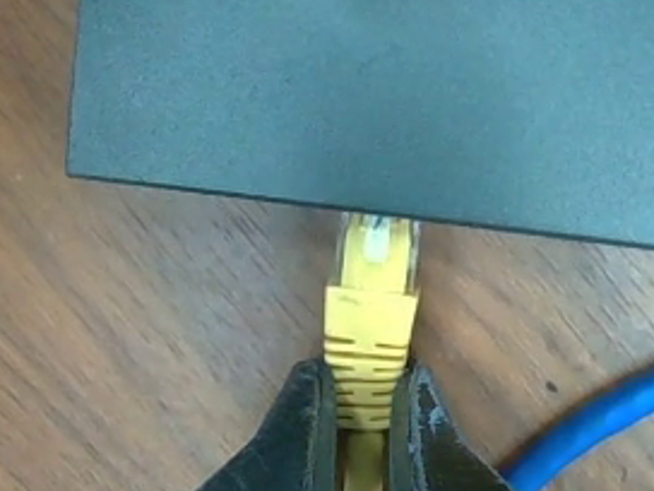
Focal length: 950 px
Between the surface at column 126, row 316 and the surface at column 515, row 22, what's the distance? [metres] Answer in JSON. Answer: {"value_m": 0.078}
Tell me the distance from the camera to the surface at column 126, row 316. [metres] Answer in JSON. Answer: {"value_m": 0.156}
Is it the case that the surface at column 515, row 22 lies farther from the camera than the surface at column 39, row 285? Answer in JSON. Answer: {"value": false}
